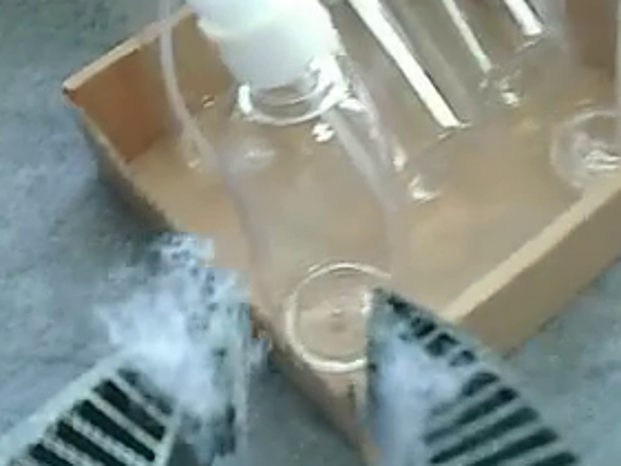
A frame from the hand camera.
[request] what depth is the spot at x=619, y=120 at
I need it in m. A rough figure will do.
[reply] 0.30 meters from the camera.
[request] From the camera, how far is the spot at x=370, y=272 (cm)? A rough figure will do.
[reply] That's 30 centimeters.
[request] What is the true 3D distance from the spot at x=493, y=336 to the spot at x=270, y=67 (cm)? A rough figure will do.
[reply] approx 10 centimeters
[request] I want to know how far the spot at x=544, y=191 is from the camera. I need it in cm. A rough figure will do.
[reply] Roughly 31 centimeters.
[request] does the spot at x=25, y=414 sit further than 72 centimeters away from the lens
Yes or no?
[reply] No
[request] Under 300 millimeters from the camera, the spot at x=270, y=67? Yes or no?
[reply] Yes
